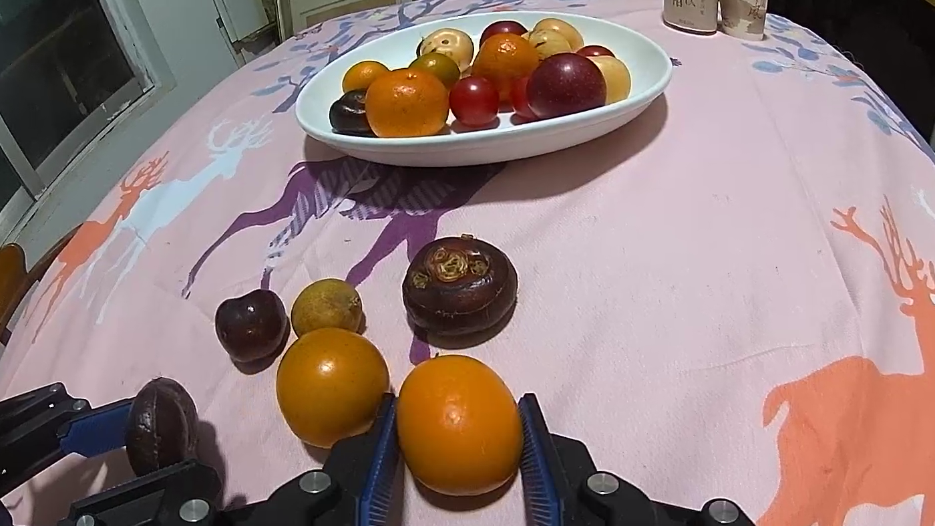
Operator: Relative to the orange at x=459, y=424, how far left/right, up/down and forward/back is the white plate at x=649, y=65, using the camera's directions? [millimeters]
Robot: right: 125, then up: 187, then forward: 120
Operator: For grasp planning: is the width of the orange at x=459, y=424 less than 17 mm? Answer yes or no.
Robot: No
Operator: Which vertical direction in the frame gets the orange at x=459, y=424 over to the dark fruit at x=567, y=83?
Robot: up
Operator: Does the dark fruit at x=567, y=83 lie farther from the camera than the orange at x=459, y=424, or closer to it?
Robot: farther
